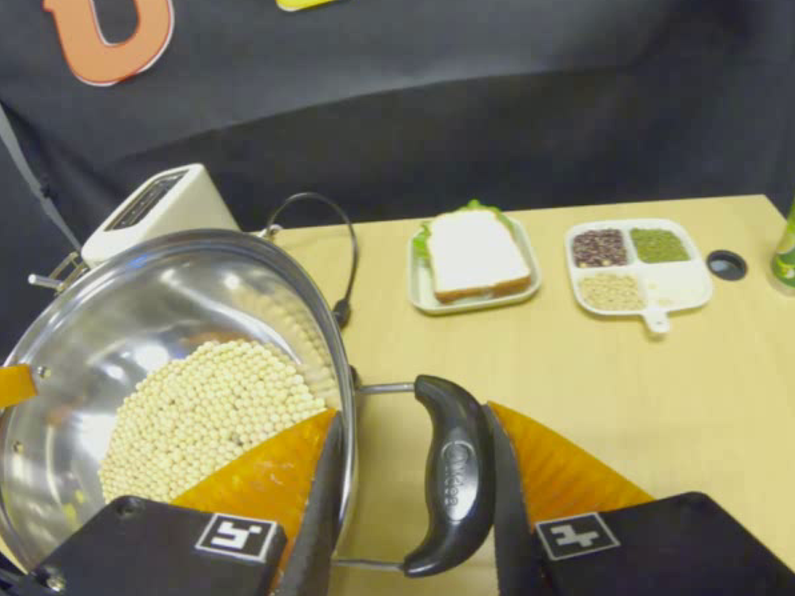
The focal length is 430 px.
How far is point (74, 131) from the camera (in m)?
0.643
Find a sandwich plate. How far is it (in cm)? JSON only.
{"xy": [474, 260], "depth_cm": 48.2}
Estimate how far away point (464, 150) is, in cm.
66.8
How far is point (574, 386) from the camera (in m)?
0.354
